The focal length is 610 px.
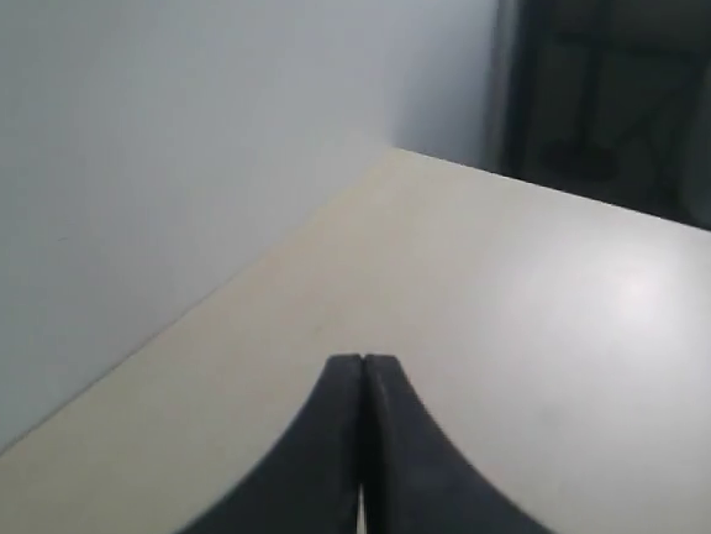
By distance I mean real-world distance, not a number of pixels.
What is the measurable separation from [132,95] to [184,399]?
0.288 metres

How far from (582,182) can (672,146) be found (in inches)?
17.81

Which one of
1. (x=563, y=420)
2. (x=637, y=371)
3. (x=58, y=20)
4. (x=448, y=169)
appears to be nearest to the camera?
(x=58, y=20)

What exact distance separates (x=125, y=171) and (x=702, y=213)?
6.361 feet

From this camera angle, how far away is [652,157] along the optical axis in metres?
2.552

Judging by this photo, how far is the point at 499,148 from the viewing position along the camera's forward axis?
1.537m

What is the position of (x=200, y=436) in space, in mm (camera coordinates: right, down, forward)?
(-141, 154, 566)

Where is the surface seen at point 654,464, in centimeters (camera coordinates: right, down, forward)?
(26.7, 17.5, 55.3)

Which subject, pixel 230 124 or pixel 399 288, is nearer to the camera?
pixel 230 124

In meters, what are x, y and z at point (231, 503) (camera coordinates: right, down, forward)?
(-0.014, 0.027, 0.070)

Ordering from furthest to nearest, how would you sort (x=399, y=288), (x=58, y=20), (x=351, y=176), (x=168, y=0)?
1. (x=351, y=176)
2. (x=399, y=288)
3. (x=168, y=0)
4. (x=58, y=20)

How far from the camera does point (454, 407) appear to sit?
0.597m

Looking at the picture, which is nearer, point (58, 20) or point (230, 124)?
point (58, 20)

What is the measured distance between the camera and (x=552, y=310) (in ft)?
2.364

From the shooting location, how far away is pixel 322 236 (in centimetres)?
83.6

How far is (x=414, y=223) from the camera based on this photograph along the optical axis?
0.869 metres

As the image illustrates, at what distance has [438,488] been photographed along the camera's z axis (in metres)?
0.074

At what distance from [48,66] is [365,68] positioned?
49.1 centimetres

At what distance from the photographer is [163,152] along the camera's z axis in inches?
22.88

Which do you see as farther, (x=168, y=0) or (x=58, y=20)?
(x=168, y=0)

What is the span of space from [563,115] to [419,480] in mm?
2839

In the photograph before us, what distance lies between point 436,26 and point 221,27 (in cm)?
53.2

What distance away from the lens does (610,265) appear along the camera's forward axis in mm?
800
